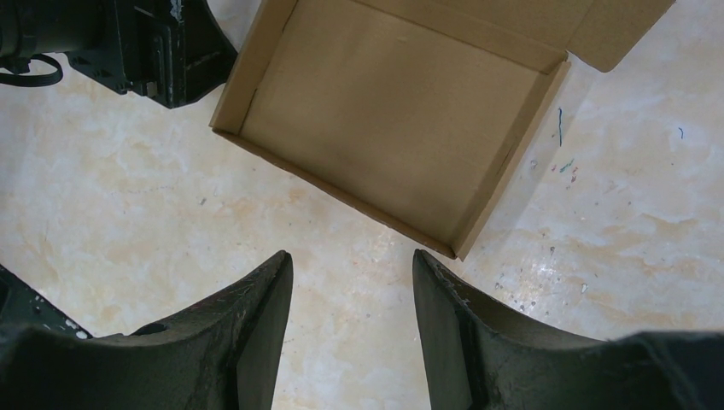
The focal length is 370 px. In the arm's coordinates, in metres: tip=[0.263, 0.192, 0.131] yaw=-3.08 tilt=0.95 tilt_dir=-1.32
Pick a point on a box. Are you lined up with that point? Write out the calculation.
Box: at (388, 96)
Spot straight below the gripper: (398, 245)
Offset right in the image ≈ -0.006 m
Offset up in the image ≈ 0.107 m
Image right, in the arm's axes = (cos(yaw), sin(yaw)) = (cos(-3.08), sin(-3.08)) = (-0.998, -0.062)
Image up, in the arm's axes = (-sin(yaw), cos(yaw)) = (0.062, -0.998)
Move = offset right × image right + offset up × image up = -0.006 × (-0.998, -0.062) + 0.107 × (0.062, -0.998) = (0.013, -0.106) m
New position = tip + move = (0.263, 0.192) + (0.013, -0.106) = (0.276, 0.086) m
Distance to move = √(0.013² + (-0.106)²) = 0.107 m
Lined up (within 0.02 m)? 0.107 ≥ 0.02, so no
